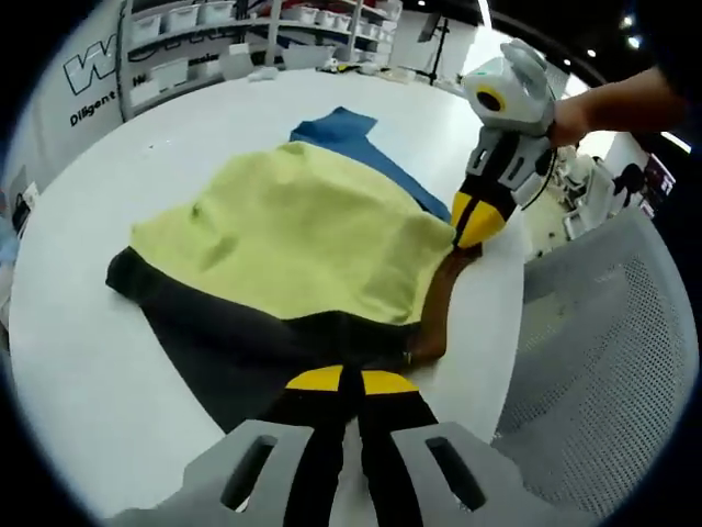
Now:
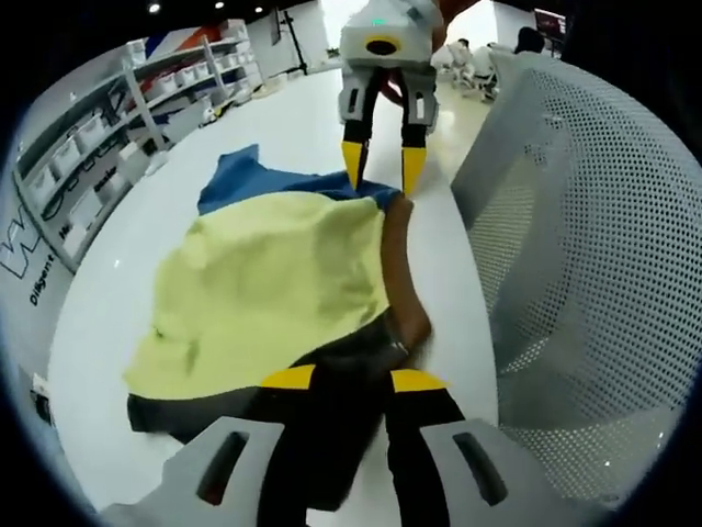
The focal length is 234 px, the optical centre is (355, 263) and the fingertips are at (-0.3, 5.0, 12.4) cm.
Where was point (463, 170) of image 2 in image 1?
[537, 261]
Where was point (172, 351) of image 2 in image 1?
[200, 237]
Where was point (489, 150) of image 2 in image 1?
[565, 261]
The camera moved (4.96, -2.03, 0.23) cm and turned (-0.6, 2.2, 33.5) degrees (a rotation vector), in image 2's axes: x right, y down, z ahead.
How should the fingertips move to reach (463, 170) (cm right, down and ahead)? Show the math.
Match in image 1: (537, 261)
Lens distortion: too large to triangulate
Depth by eye ≈ 20.5 cm
Right of the camera ≈ 10.9 cm
Down from the camera ≈ -9.4 cm
From the fingertips = (right, down, depth) − fingertips = (10.9, -9.4, 20.5) − (-0.3, 5.0, 12.4) = (11.2, -14.4, 8.1) cm
Between the fingers? no
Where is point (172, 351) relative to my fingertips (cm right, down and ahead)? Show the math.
Match in image 1: (200, 237)
Lens distortion: too large to triangulate
Depth by eye ≈ 14.7 cm
Right of the camera ≈ -16.1 cm
Down from the camera ≈ 7.8 cm
From the fingertips = (right, down, depth) − fingertips = (-16.1, 7.8, 14.7) − (-0.3, 5.0, 12.4) = (-15.8, 2.8, 2.3) cm
Between the fingers? no
